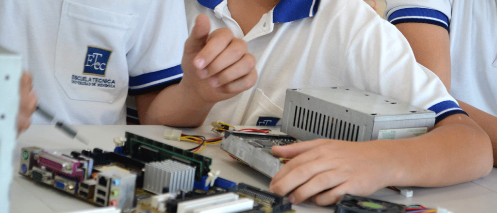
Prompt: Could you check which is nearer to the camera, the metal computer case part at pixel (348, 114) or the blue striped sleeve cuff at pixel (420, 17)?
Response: metal computer case part

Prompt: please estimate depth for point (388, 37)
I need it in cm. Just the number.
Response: 85.9

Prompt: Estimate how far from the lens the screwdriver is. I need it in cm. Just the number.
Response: 64.0

